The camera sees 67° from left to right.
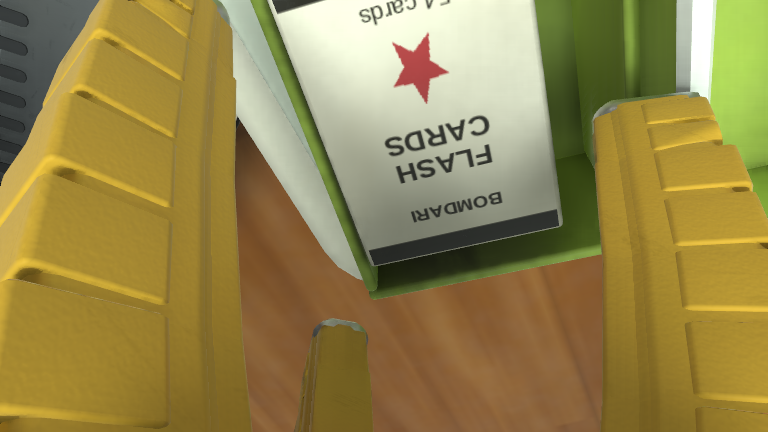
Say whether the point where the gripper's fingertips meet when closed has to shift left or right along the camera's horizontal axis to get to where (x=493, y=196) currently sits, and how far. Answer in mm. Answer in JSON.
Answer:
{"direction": "right", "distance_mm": 31}

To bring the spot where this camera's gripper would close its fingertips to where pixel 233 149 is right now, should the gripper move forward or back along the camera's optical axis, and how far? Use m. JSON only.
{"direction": "back", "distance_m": 0.049}

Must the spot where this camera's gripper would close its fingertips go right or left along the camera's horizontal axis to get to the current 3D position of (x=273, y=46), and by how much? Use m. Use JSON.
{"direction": "left", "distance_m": 0.028}

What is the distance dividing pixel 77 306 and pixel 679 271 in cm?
7.5

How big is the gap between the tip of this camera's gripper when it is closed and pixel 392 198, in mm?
32

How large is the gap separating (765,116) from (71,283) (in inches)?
9.52

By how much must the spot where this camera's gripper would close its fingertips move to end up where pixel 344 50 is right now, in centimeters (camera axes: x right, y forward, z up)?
(-1.0, 0.6, 3.3)

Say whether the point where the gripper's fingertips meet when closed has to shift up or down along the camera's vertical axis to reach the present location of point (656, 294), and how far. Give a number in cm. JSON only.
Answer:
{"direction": "down", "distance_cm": 1.7}

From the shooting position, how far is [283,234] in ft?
2.715

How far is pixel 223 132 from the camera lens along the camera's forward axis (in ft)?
0.285

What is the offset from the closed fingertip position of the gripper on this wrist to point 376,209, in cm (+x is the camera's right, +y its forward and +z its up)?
(-0.3, 3.4, -0.5)

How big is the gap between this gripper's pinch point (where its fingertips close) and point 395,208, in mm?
34

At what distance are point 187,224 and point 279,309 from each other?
2.859 ft

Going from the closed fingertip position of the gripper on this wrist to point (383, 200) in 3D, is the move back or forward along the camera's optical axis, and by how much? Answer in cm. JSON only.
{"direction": "forward", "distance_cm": 3.2}

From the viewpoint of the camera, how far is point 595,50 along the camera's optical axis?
0.574 feet

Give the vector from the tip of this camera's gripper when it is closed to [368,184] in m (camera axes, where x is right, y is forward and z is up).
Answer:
(-0.005, 0.029, 0.002)

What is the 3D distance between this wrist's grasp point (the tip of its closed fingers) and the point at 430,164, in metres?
0.029

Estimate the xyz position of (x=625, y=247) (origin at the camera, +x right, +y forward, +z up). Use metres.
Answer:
(0.037, 0.090, -0.005)

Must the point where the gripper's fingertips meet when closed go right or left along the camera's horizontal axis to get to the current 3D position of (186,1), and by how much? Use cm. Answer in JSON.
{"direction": "left", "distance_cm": 3.4}

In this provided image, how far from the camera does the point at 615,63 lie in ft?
0.516
